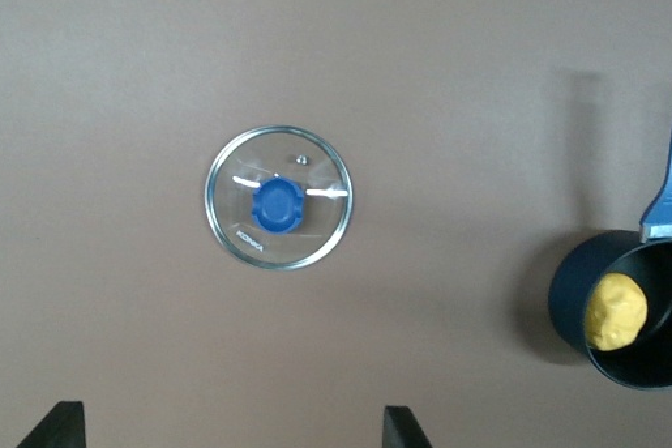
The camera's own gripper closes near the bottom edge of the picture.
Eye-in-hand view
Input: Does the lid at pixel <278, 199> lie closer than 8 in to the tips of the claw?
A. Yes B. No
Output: B. No
